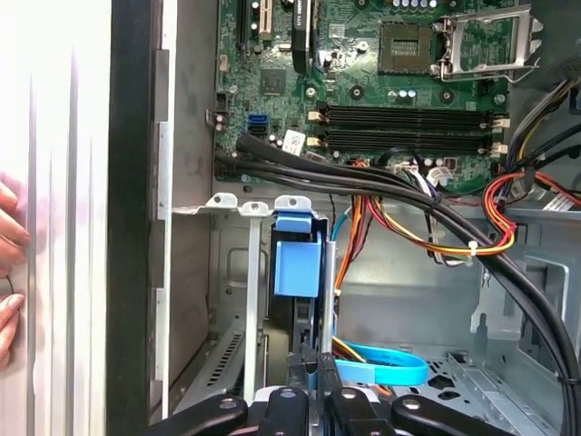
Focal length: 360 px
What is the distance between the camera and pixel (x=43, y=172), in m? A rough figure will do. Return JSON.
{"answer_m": 0.34}
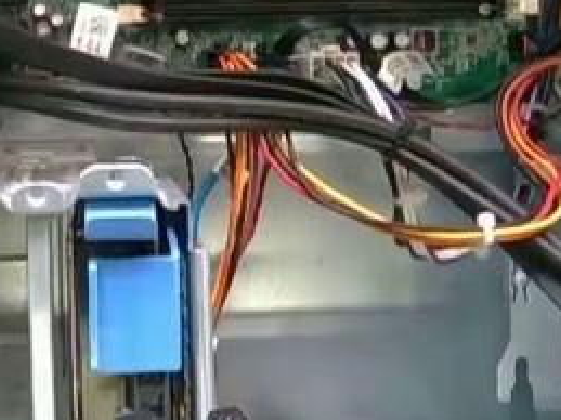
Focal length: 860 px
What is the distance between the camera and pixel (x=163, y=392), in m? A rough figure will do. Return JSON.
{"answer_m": 0.20}
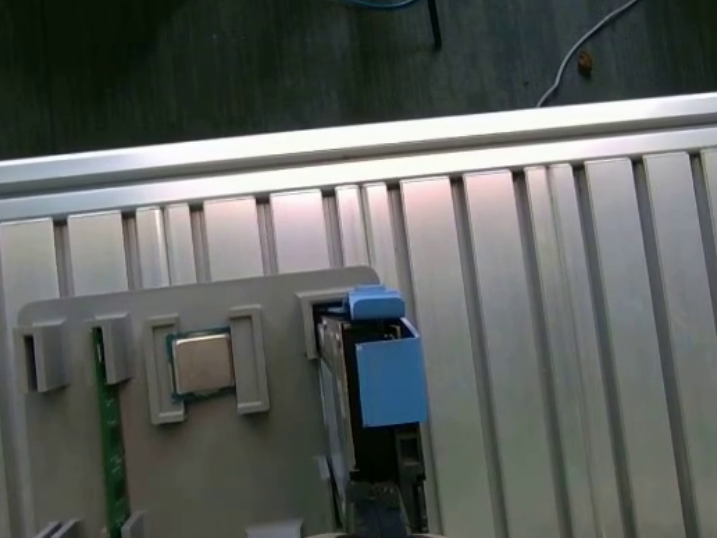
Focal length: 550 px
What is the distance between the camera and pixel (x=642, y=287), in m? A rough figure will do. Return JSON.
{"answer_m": 0.35}
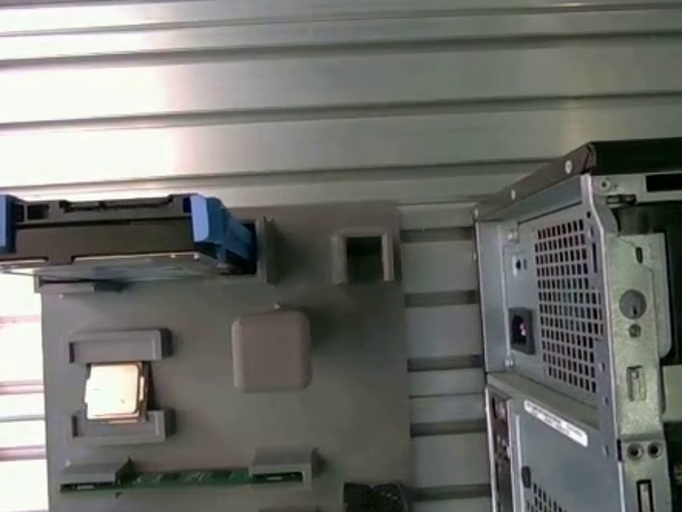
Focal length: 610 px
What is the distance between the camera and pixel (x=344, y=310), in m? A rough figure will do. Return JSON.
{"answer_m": 0.37}
